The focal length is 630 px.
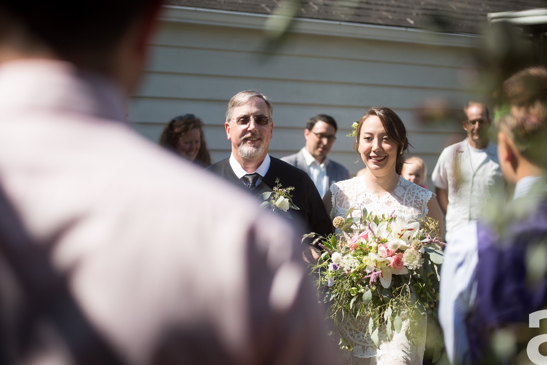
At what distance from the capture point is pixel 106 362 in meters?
0.77

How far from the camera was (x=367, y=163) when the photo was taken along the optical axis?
4.91 metres

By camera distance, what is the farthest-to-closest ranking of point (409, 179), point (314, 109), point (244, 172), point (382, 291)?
point (314, 109) → point (409, 179) → point (244, 172) → point (382, 291)

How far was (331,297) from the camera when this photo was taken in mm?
3895

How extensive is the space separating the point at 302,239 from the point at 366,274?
0.62 m

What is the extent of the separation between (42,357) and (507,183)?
0.64 metres

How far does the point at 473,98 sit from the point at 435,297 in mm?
3228

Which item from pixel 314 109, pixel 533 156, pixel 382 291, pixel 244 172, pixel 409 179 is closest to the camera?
pixel 533 156

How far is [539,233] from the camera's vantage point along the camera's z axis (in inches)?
31.4

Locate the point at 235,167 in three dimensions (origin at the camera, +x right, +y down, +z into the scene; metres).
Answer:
(-0.29, -0.12, 4.77)

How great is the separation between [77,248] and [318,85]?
25.4ft

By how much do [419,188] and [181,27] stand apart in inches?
159

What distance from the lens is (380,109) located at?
4889mm

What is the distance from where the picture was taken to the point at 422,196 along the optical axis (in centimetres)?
484

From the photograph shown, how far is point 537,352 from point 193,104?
704cm

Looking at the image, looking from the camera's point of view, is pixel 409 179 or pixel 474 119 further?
pixel 409 179

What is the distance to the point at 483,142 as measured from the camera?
2.63 feet

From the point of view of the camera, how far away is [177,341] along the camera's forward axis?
0.78m

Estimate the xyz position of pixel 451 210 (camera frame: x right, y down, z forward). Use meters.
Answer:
(1.73, 0.27, 6.05)

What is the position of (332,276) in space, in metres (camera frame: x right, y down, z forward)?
(0.37, 0.59, 3.91)

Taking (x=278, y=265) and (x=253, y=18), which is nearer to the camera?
(x=278, y=265)

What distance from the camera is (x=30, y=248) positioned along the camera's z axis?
78cm
